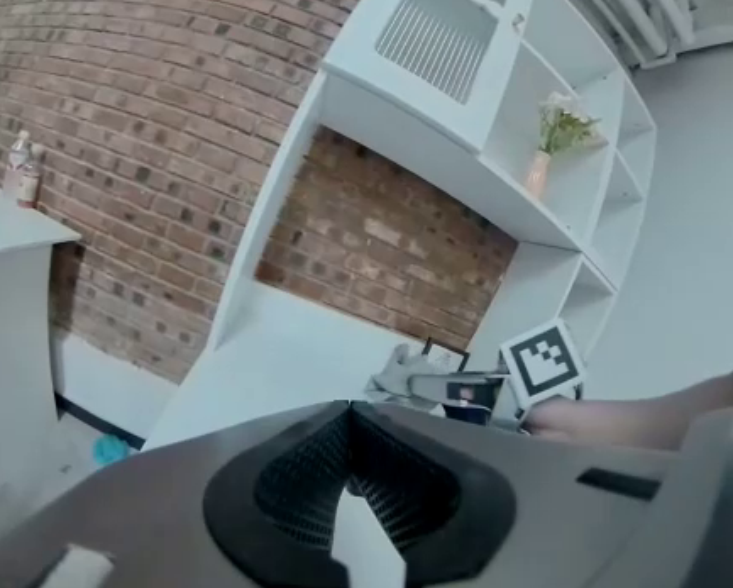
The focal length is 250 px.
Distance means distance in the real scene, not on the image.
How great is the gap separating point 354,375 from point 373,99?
21.93 inches

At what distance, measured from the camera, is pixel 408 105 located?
0.345m

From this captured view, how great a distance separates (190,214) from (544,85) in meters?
0.976

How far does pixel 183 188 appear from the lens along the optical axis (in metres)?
0.565

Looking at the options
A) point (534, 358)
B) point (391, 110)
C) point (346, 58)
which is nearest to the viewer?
point (534, 358)

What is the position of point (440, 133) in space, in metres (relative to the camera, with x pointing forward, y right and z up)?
(0.382, 0.130, 0.270)

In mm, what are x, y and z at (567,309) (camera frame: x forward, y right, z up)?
(787, 708, -62)

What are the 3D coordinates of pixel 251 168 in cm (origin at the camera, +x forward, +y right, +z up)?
(59.6, -30.4, 33.3)

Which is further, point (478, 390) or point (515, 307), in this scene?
point (515, 307)

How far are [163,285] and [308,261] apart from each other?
1.456 ft

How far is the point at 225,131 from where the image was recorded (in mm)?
549

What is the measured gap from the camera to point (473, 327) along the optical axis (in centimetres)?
91.7

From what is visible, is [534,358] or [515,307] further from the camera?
[515,307]

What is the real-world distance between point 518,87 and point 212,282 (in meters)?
0.993

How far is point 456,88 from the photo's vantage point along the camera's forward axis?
352 mm

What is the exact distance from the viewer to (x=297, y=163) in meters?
0.510

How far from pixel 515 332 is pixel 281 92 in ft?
3.047

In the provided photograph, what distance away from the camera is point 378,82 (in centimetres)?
32.1

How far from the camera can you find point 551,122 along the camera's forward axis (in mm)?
456

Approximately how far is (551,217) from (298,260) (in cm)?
63.6

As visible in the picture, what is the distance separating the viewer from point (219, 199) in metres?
0.598

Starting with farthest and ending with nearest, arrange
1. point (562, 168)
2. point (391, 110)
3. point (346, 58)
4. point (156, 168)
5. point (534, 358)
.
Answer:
point (562, 168)
point (156, 168)
point (391, 110)
point (346, 58)
point (534, 358)

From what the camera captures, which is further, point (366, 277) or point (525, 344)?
point (366, 277)
